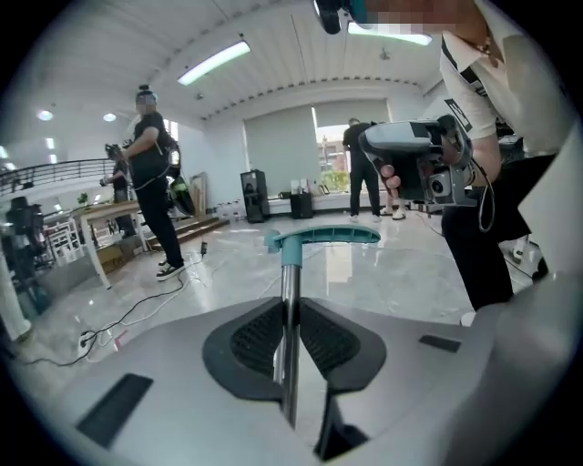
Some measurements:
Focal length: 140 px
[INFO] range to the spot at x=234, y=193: 3.39 meters
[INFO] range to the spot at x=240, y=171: 3.25 meters
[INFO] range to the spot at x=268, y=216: 3.22 meters
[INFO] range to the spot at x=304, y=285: 0.80 meters
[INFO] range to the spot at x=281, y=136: 2.97 meters
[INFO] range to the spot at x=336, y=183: 3.11 meters
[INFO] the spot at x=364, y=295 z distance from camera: 0.63 meters
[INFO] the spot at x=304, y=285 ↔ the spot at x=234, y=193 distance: 3.30 meters
